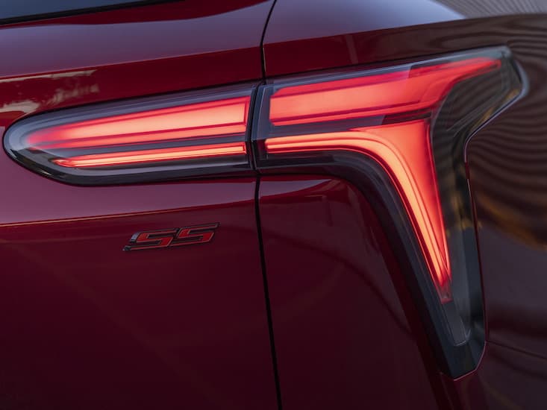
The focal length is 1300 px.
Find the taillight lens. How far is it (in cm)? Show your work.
Location: (402, 162)
Edges: (351, 73), (480, 352)
Size in the image = √((480 - 351)² + (352 - 73)²) = 307 px
Physical size ≈ 45.1 cm
Distance = focal length · physical size / size in the image = 1300 · 45.1 / 307 = 191.0 cm
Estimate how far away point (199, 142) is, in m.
1.887
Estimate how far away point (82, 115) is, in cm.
190.7
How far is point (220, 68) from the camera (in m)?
1.915
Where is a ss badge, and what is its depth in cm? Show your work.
Location: (172, 237)
Edges: (124, 247), (217, 228)
Size in the image = √((217 - 124)² + (247 - 228)²) = 95 px
Physical size ≈ 13.6 cm
Distance = focal length · physical size / size in the image = 1300 · 13.6 / 95 = 186.1 cm
